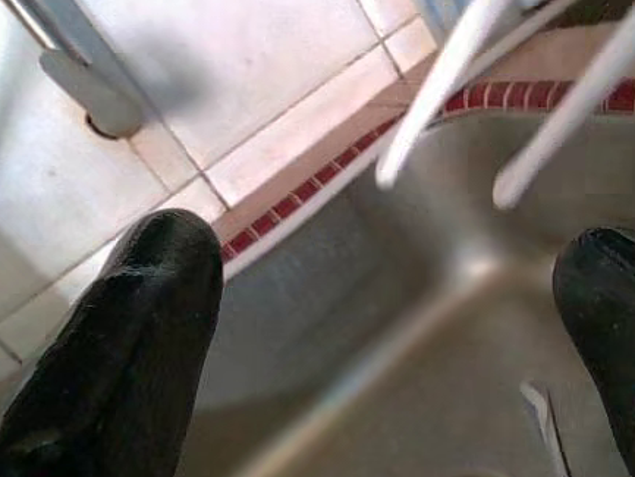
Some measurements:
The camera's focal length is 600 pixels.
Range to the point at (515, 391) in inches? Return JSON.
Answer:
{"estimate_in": 14.4}
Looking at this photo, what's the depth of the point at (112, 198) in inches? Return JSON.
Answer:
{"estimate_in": 17.4}
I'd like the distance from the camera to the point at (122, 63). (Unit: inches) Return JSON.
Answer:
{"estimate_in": 16.8}
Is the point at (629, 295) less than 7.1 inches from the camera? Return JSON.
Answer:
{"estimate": true}
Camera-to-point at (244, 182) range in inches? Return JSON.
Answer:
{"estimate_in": 18.6}
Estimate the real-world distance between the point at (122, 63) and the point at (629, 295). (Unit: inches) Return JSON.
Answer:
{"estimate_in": 16.4}
